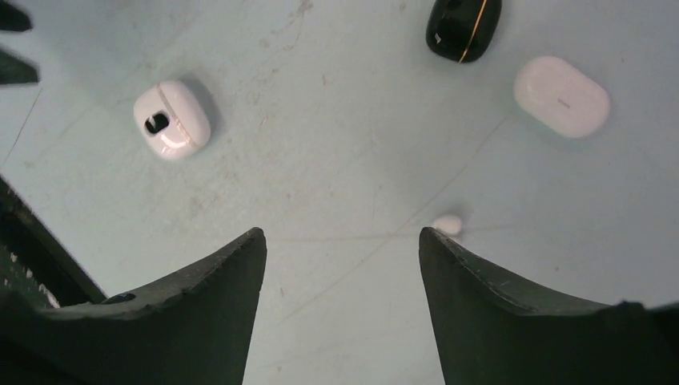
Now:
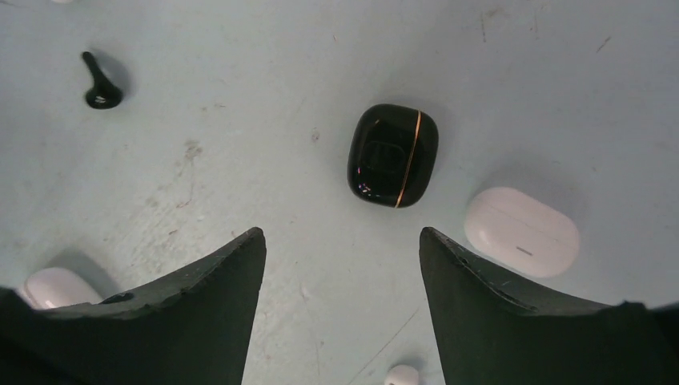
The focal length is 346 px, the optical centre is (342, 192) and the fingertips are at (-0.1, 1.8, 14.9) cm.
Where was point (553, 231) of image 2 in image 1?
[588, 91]
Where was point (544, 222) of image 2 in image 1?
[582, 83]
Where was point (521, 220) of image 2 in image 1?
[563, 79]
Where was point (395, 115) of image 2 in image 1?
out of view
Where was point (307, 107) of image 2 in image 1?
out of view
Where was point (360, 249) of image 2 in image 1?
[424, 104]
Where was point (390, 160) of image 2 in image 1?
[462, 16]
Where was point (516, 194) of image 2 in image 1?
[559, 60]
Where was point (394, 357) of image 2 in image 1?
[441, 208]
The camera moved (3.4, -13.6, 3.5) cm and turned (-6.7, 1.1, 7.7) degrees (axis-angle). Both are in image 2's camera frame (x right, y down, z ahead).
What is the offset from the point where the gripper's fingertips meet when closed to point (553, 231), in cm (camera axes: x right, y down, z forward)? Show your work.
Match in image 1: (588, 91)
Lens distortion: small
With the camera's turn undone = (588, 91) rotated by (6.7, -1.1, -7.7) degrees = (571, 14)
Disparity in y = 14 - 231 = -217 px
Pixels from centre = 14 - 192 = -178 px
Depth = (focal length · move down - pixels from centre · move ahead) / disparity = (346 · (-13.6) - (-178) · 3.5) / (-217) = (-4705.6 - (-623)) / (-217) = -4082.6 / (-217) = 18.8 cm
Right of the camera = (x - centre x) · depth / focal length = (553 - 342) · 18.8 / 346 = 11.5 cm
Down from the camera = (y - centre y) · depth / focal length = (231 - 192) · 18.8 / 346 = 2.1 cm
From the fingertips = (right, down, depth) - fingertips = (11.5, 2.1, 18.8) - (-0.1, 1.8, 14.9) = (11.6, 0.3, 3.9) cm
Between the fingers? no
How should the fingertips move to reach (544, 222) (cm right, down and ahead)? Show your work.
Match in image 1: (582, 83)
Lens distortion: small
With the camera's turn undone = (582, 83) rotated by (6.7, -1.1, -7.7) degrees = (564, 6)
Disparity in y = 6 - 222 = -216 px
Pixels from centre = 6 - 192 = -186 px
Depth = (focal length · move down - pixels from centre · move ahead) / disparity = (346 · (-13.6) - (-186) · 3.5) / (-216) = (-4705.6 - (-651)) / (-216) = -4054.6 / (-216) = 18.8 cm
Right of the camera = (x - centre x) · depth / focal length = (544 - 342) · 18.8 / 346 = 11.0 cm
Down from the camera = (y - centre y) · depth / focal length = (222 - 192) · 18.8 / 346 = 1.6 cm
From the fingertips = (right, down, depth) - fingertips = (11.0, 1.6, 18.8) - (-0.1, 1.8, 14.9) = (11.1, -0.2, 3.9) cm
Between the fingers? no
